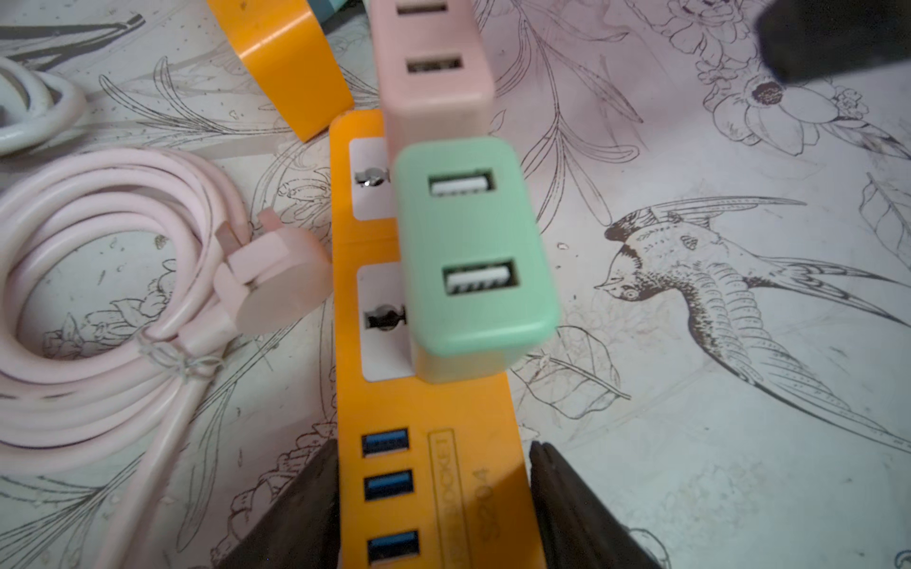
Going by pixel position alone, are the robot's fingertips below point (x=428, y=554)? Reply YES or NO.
NO
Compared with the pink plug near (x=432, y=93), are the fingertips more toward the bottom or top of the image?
bottom
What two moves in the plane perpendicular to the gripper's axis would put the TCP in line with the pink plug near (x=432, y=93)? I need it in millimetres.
left 2 mm; up 90 mm
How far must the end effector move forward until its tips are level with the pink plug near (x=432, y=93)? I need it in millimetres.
5 mm
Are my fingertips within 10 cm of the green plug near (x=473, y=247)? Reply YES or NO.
YES
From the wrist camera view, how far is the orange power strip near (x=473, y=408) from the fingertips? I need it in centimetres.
2.7 cm
